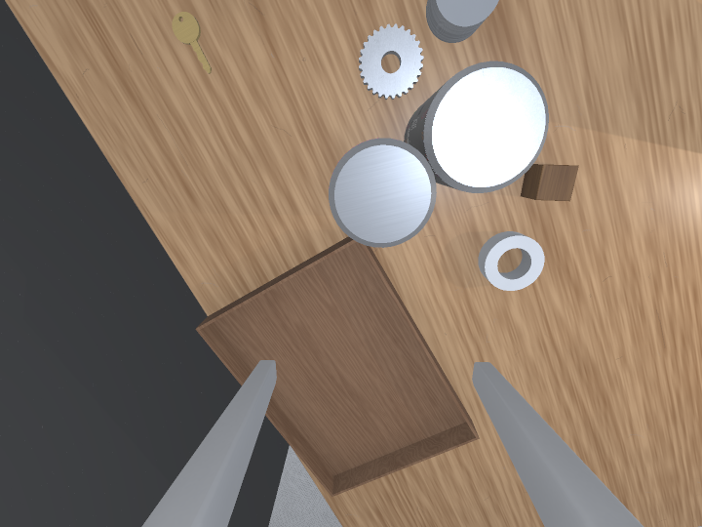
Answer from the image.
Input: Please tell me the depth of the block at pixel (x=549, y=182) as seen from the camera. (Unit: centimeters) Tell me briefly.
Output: Seen from the camera, the block at pixel (x=549, y=182) lies at a depth of 27.3 centimeters.
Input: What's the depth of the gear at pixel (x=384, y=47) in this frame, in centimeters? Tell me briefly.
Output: From where the picture was taken, the gear at pixel (x=384, y=47) is about 26.5 centimeters away.
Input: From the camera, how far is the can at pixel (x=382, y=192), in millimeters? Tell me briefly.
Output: Measured from the camera, the can at pixel (x=382, y=192) is 191 millimeters away.
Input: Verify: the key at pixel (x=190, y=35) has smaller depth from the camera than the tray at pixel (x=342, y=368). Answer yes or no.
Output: yes
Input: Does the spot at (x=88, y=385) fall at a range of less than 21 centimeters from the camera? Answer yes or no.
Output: no
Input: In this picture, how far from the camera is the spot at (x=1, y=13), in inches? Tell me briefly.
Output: Looking through the camera, the spot at (x=1, y=13) is about 23.2 inches away.
